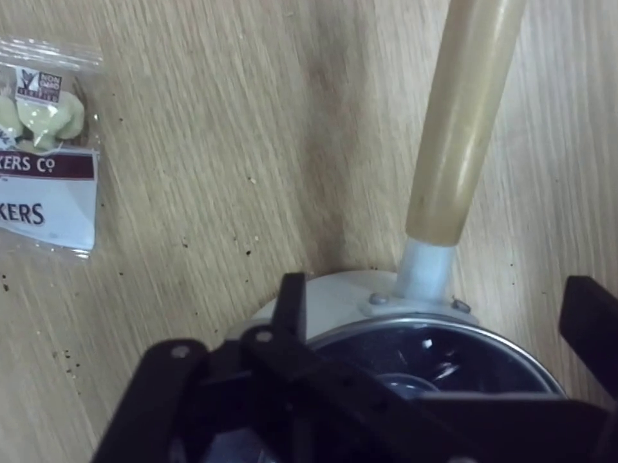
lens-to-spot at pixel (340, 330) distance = 163 millimeters
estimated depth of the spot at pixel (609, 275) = 271 millimeters
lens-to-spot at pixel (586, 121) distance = 254 millimeters
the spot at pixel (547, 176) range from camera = 257 millimeters
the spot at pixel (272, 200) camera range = 246 millimeters
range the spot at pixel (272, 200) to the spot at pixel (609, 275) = 206 millimeters
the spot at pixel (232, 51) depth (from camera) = 232 millimeters
